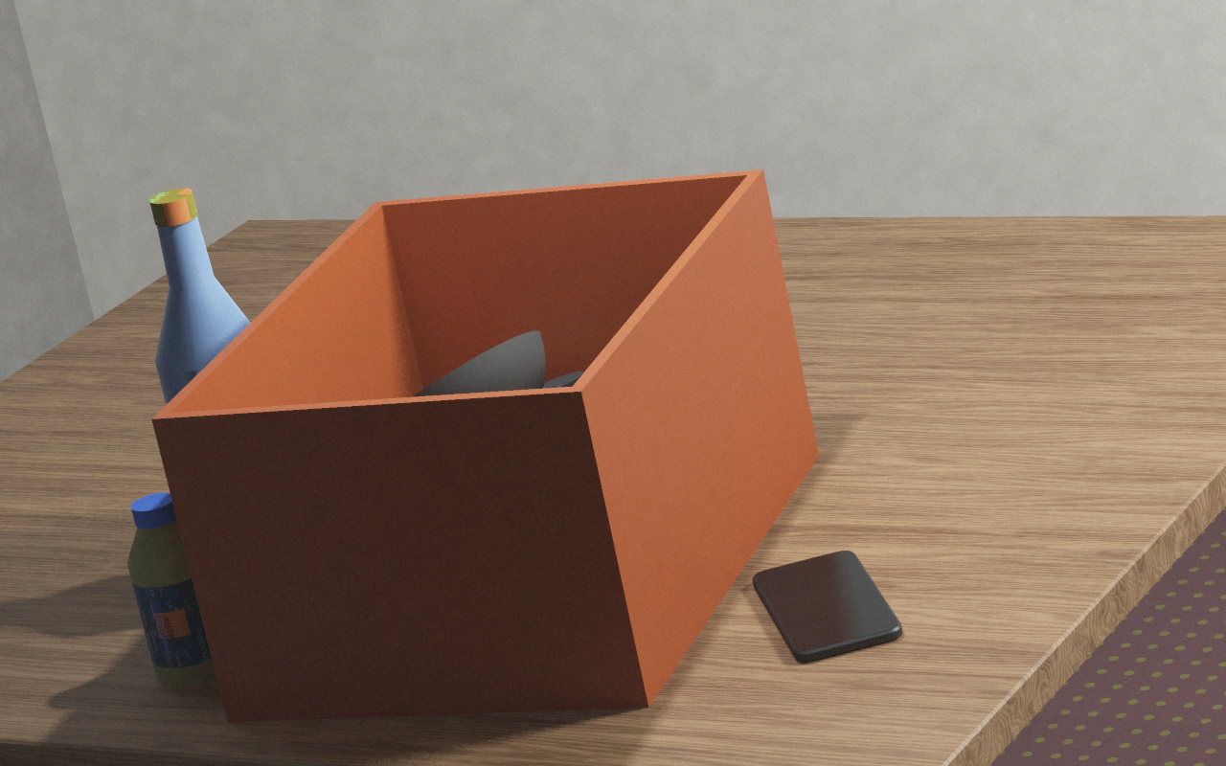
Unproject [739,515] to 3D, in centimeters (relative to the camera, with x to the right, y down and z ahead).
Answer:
(8.6, 9.0, 293.4)

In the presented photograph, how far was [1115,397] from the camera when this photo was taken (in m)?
3.09

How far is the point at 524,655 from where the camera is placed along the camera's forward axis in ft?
9.07

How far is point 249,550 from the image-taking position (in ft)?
9.19

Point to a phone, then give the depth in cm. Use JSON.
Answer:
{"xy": [827, 606], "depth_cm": 282.4}

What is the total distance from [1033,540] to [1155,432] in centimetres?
18.2

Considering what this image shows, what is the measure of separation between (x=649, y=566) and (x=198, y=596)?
0.30m

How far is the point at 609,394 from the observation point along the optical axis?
8.927 feet

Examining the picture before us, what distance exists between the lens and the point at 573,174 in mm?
5398

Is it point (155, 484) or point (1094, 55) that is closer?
point (155, 484)

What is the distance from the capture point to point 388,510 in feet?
9.04

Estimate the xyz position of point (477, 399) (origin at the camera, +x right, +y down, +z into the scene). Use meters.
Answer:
(-0.085, 0.011, 2.702)

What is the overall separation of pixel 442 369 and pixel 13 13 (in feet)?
8.17

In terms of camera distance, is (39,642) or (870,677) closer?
(870,677)

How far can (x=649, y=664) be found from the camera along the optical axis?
2758mm

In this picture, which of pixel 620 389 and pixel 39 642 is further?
pixel 39 642

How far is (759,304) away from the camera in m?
3.00

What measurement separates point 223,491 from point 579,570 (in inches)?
9.62
